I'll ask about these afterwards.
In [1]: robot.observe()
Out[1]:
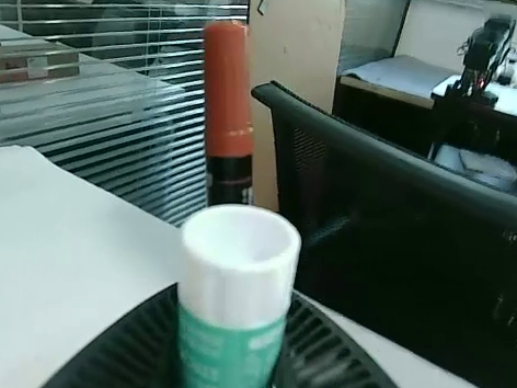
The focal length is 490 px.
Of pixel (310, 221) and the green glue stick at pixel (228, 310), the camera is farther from pixel (310, 221).
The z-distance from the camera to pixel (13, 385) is 15 inches.
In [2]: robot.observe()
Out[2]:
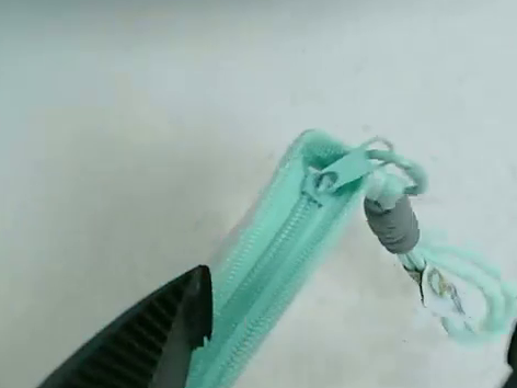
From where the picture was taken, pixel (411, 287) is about 13 inches away.
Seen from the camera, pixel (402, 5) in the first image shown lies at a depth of 72 inches.
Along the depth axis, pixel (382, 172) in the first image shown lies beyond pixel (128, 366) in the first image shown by 13 inches.
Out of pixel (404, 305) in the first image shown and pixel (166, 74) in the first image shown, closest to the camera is pixel (404, 305) in the first image shown.
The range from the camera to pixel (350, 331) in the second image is 13 inches.
